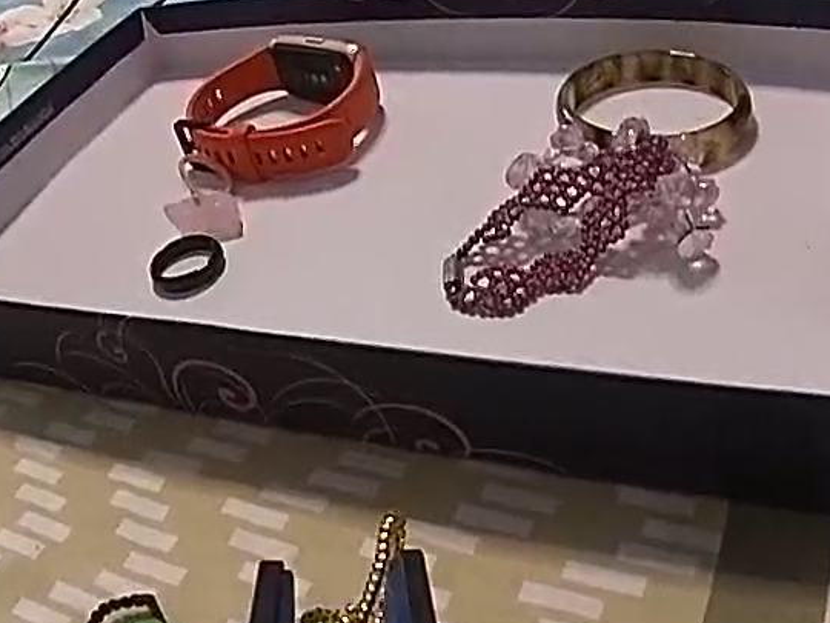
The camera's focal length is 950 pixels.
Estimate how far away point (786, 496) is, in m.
0.167
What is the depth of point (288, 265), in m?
0.268
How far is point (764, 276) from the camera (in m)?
0.217
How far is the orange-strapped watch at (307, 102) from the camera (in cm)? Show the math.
Actual size ≈ 6.9 cm
Endpoints: (175, 129), (379, 88)
Apparent size = √((379 - 175)² + (129 - 88)²) = 208 px
Depth = focal length · actual size / apparent size = 950 · 6.9 / 208 = 31.5 cm
